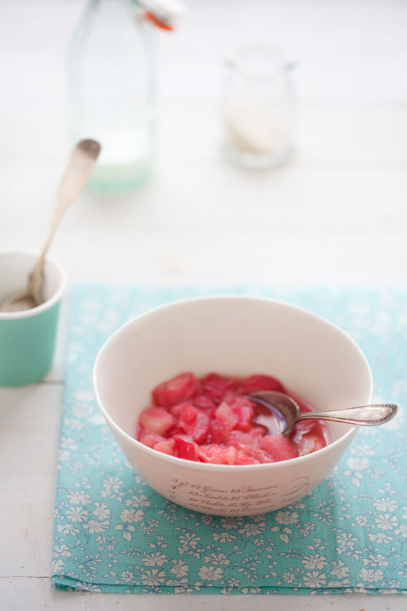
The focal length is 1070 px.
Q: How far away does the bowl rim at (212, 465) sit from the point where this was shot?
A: 51.7 centimetres
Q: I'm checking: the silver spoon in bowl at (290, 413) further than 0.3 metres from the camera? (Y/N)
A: Y
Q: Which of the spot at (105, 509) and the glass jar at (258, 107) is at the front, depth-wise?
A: the spot at (105, 509)
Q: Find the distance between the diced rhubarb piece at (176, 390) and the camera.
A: 62.0 centimetres
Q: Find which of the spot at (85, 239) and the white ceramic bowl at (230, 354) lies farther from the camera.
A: the spot at (85, 239)
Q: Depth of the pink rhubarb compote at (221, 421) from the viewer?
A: 59.5 centimetres
